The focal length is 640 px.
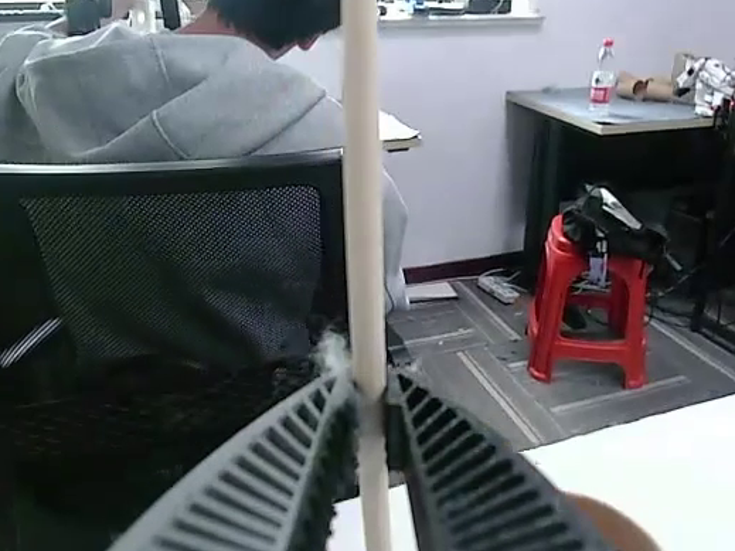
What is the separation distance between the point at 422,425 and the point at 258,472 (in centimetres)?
2.9

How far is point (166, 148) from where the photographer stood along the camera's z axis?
72.9cm

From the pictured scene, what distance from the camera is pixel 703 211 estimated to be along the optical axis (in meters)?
2.139

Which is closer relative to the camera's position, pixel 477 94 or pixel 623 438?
pixel 623 438

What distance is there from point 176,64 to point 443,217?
1783 millimetres

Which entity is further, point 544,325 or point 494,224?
point 494,224

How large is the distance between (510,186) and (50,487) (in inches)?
80.21

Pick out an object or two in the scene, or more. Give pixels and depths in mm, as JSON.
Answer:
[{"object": "upright chopstick", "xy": [359, 133], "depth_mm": 122}]

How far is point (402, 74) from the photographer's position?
7.235ft

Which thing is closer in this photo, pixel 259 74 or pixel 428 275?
pixel 259 74

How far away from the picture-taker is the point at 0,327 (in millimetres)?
706

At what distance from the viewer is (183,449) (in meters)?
0.769

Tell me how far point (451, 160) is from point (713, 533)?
2.025m

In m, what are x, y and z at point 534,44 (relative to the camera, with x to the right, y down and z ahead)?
(0.611, -0.844, 2.295)

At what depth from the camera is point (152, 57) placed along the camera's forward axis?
74.5 cm

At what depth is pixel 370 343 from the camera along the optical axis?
12.7cm

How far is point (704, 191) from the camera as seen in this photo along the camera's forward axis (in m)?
2.264

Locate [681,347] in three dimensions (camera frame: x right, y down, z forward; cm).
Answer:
(100.8, 23.2, 201.5)
